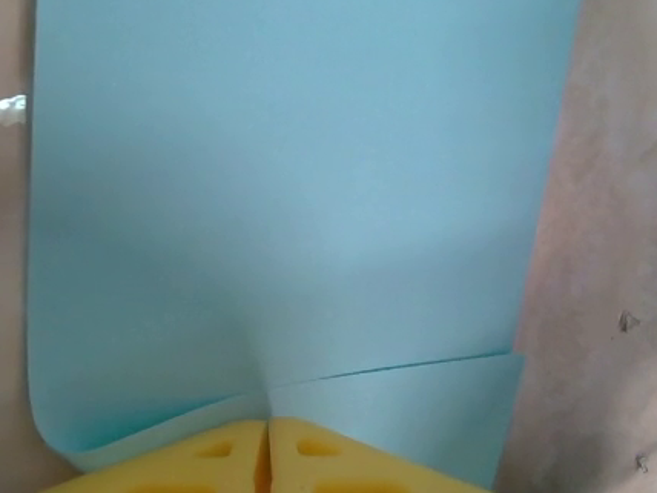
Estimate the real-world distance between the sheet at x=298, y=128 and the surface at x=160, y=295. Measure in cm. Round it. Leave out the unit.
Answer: 3
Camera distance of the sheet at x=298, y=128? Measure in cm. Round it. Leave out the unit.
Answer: 9
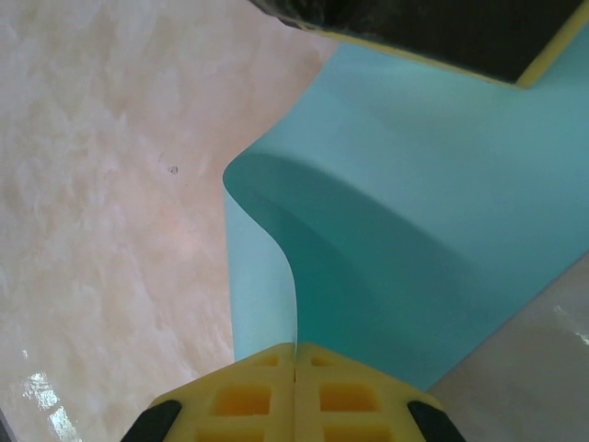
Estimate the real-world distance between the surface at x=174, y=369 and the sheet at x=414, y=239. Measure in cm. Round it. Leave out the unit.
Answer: 11
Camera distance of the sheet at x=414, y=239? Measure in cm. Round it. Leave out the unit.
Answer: 11
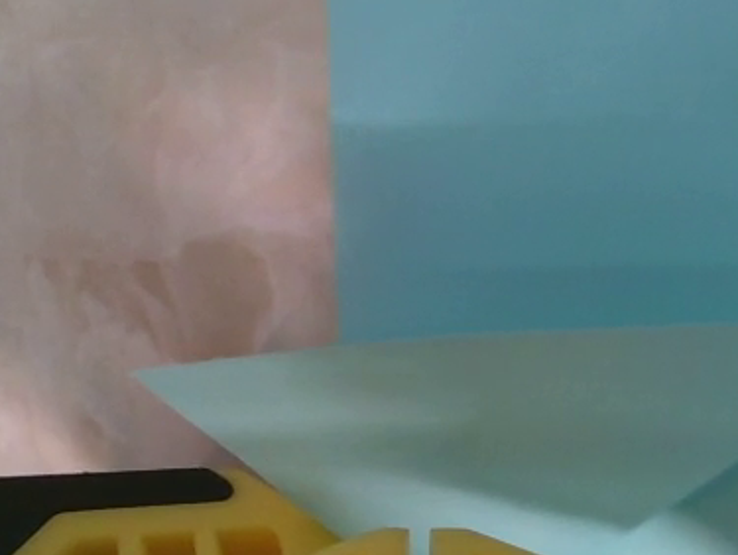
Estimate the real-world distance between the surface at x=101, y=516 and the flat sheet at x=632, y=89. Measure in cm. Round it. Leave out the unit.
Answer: 9
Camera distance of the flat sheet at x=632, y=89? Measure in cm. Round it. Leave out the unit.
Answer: 9
